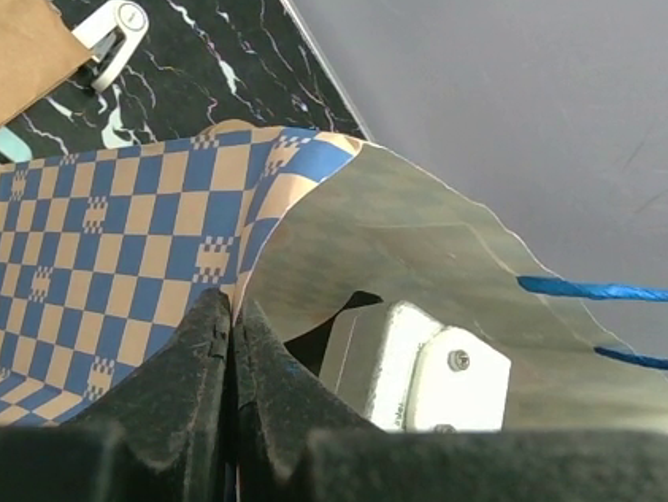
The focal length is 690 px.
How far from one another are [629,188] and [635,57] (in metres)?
0.117

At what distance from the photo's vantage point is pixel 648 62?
0.554m

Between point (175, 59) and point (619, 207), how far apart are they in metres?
0.405

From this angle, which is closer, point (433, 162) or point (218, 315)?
point (218, 315)

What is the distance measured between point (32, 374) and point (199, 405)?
160mm

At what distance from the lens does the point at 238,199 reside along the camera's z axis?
16.2 centimetres

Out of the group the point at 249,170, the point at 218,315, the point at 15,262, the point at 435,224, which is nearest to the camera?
the point at 218,315

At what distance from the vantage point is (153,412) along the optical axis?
3.08 inches

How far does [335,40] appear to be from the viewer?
65.8cm

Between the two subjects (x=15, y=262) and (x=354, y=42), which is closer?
(x=15, y=262)

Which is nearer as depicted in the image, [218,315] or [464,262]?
[218,315]

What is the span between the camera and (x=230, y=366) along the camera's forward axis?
101 mm

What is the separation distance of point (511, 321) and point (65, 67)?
0.277 m

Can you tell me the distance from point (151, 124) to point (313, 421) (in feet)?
1.410

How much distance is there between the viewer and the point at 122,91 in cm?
46.1

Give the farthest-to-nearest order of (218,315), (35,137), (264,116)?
(264,116) → (35,137) → (218,315)

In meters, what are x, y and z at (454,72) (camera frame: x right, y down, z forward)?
(0.106, -0.161, 0.630)

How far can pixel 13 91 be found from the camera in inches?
13.50

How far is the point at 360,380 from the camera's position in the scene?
0.178m

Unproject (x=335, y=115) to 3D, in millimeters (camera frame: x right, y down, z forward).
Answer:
(0, -125, 634)

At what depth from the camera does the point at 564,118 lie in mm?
611

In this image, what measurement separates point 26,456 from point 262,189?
125mm

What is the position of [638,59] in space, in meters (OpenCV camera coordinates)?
(0.233, -0.148, 0.557)
